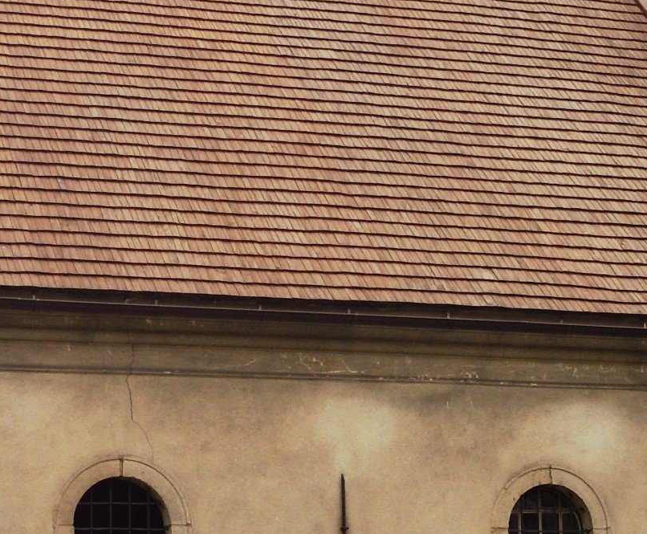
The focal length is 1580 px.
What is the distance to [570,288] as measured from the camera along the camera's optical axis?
13837 mm

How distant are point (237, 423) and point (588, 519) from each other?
3.24m

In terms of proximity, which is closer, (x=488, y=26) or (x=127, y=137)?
(x=127, y=137)

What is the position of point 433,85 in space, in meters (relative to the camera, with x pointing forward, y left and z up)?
(15.94, -1.08, 1.78)

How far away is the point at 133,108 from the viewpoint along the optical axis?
14367 millimetres

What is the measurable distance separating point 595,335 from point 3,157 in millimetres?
5248

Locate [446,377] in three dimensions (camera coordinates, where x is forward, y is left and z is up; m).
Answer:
(13.39, -1.04, -0.94)

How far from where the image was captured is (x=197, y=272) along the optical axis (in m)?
12.8

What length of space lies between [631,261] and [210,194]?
152 inches

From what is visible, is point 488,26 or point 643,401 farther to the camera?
point 488,26

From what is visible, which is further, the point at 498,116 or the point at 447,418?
the point at 498,116

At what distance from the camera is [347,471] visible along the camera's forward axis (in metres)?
12.9

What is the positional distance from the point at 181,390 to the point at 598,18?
771 centimetres

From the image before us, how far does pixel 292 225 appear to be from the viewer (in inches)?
536

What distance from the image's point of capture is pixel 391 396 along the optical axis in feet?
43.3

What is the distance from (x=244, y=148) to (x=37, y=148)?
190 centimetres

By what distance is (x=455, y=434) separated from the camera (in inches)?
524

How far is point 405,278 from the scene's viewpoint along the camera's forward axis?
13.4 meters

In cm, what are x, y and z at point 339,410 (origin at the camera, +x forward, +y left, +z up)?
(1301, -14, -118)

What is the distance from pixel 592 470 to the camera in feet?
44.8

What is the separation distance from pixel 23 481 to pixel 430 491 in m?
3.40
